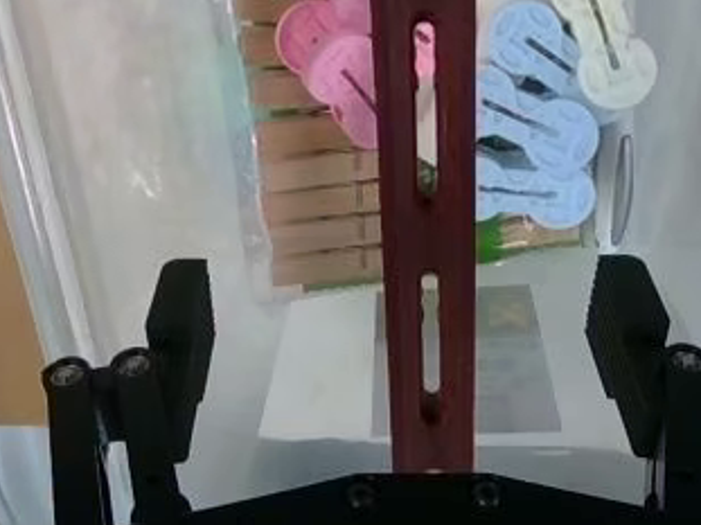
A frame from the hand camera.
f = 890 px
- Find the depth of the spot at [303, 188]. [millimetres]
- 335 mm
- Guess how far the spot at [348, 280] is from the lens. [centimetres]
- 35.2 cm
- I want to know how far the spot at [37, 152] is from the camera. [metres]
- 0.397 m
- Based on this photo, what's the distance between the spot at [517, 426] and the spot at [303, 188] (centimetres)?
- 11.7 cm
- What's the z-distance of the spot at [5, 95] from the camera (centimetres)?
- 38.6 cm
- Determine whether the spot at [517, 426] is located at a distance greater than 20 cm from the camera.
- yes
